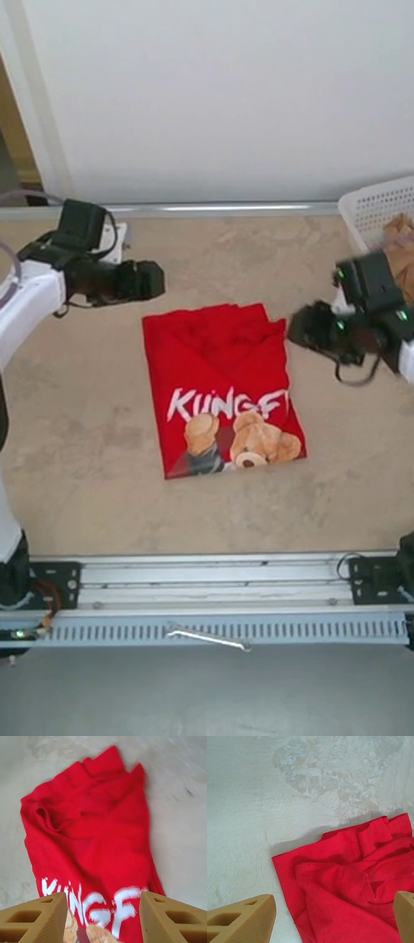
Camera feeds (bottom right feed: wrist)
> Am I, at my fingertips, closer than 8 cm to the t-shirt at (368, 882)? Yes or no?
No.
